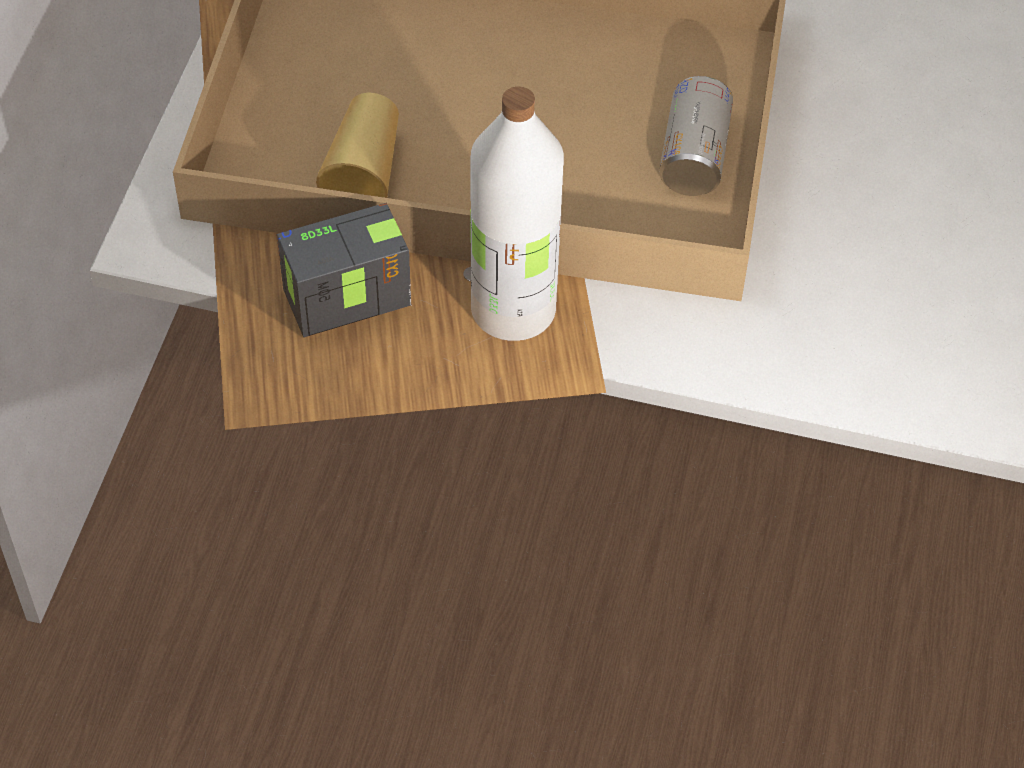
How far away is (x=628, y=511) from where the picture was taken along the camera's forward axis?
3010 millimetres

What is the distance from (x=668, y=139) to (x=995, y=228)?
0.362 metres

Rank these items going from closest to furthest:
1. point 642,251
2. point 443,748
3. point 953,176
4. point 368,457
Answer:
point 642,251, point 953,176, point 443,748, point 368,457

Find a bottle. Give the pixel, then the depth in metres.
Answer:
(515, 221), 1.997 metres

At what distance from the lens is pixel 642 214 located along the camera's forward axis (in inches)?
88.49

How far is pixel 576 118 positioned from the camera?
2327mm

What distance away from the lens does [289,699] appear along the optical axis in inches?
111.35

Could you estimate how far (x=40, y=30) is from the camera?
245.1cm

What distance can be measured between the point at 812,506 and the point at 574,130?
0.912 meters

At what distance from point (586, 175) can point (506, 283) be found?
0.835ft

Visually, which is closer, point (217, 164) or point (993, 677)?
point (217, 164)

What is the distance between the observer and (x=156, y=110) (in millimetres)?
2919

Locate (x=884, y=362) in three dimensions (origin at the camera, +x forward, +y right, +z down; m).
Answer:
(2.142, 0.379, -0.022)

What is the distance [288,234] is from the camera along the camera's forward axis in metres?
2.110

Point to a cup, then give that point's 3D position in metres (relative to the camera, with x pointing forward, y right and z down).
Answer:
(362, 148), at (2.199, -0.156, -0.246)

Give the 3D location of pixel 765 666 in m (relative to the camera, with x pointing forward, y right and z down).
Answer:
(2.868, 0.346, 0.385)

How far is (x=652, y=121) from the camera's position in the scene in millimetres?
2326

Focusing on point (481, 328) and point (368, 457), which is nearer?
point (481, 328)

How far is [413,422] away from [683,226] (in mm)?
943
